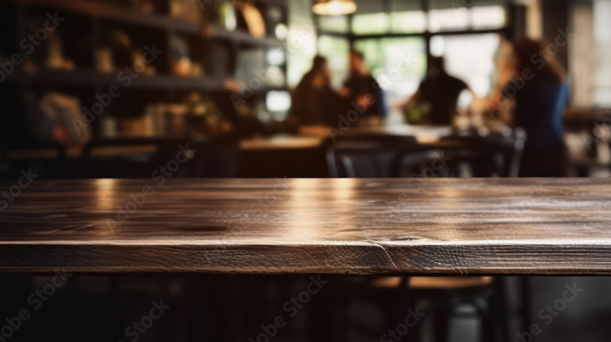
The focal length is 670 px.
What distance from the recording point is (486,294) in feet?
6.10

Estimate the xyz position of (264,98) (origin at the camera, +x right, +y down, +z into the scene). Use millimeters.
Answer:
(-279, -495, 4601)

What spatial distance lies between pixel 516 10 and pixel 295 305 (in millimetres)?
3401

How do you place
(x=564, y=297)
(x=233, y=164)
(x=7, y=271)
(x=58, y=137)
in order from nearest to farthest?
(x=7, y=271)
(x=233, y=164)
(x=564, y=297)
(x=58, y=137)

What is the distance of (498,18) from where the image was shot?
4489 mm

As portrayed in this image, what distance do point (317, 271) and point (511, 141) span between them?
1.58 meters

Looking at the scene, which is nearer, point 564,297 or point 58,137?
point 564,297

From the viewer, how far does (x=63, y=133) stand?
13.5ft

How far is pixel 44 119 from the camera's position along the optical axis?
13.0 ft

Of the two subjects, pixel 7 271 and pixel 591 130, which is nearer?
pixel 7 271

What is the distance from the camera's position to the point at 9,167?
3920mm

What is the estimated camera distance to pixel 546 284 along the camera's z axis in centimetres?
266

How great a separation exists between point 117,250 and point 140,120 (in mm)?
3777

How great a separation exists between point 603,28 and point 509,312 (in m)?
2.95

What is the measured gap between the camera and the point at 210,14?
4485mm

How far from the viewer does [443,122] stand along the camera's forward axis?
4338mm

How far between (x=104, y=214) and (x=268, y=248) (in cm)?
31

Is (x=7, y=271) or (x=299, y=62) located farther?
(x=299, y=62)

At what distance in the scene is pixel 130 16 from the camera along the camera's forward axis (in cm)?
396

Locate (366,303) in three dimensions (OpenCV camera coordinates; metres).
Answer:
(0.17, 0.37, 1.85)

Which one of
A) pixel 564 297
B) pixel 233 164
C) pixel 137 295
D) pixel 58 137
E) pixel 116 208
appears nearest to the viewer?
pixel 116 208

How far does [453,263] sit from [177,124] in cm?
398

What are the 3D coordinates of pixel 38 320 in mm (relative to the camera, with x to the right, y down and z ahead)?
(-569, 318, 1439)
